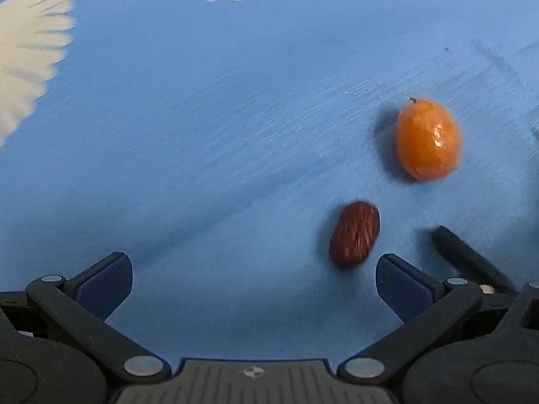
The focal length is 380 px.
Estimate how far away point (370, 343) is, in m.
0.152
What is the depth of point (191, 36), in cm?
22.3
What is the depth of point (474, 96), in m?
0.196
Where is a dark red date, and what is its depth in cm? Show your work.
Position in the image: (354, 233)
Opposite edges: (340, 268), (369, 202)
Apparent size = sqrt((369 - 340)**2 + (268 - 202)**2) = 72 px
Actual size ~ 3.4 cm
Depth = focal length * actual size / apparent size = 380 * 3.4 / 72 = 17.9 cm
